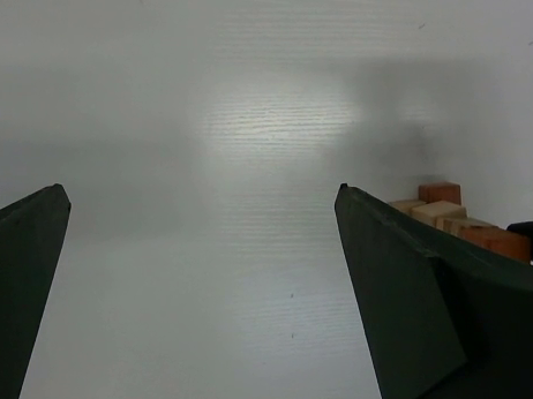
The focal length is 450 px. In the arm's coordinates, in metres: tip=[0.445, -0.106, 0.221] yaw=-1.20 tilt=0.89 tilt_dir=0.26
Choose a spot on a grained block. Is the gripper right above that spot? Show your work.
Grained block: pixel (435, 190)
Where the gripper would land: (174, 166)
Gap right in the image ≈ 0.214 m
Gap up in the image ≈ -0.024 m
Image right, in the arm's axes = (cos(yaw), sin(yaw)) = (cos(-1.20), sin(-1.20)) = (0.362, -0.932)
Image up, in the arm's axes = (-sin(yaw), cos(yaw)) = (0.932, 0.362)
Move = gap right · image right + gap up · image up = 0.214 · (0.362, -0.932) + (-0.024) · (0.932, 0.362) = (0.055, -0.208) m
Target = tip + move = (0.445, -0.106) + (0.055, -0.208) = (0.500, -0.314) m
Distance to move = √(0.055² + (-0.208)²) = 0.215 m
Lined up (within 0.02 m)? 0.215 ≥ 0.02, so no
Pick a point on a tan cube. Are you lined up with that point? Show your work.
Tan cube: pixel (448, 210)
Where the gripper would land: (174, 166)
Gap right in the image ≈ 0.207 m
Gap up in the image ≈ -0.036 m
Image right, in the arm's axes = (cos(yaw), sin(yaw)) = (cos(-1.20), sin(-1.20)) = (0.362, -0.932)
Image up, in the arm's axes = (-sin(yaw), cos(yaw)) = (0.932, 0.362)
Move = gap right · image right + gap up · image up = 0.207 · (0.362, -0.932) + (-0.036) · (0.932, 0.362) = (0.041, -0.206) m
Target = tip + move = (0.445, -0.106) + (0.041, -0.206) = (0.486, -0.312) m
Distance to move = √(0.041² + (-0.206)²) = 0.210 m
Lined up (within 0.02 m)? 0.210 ≥ 0.02, so no
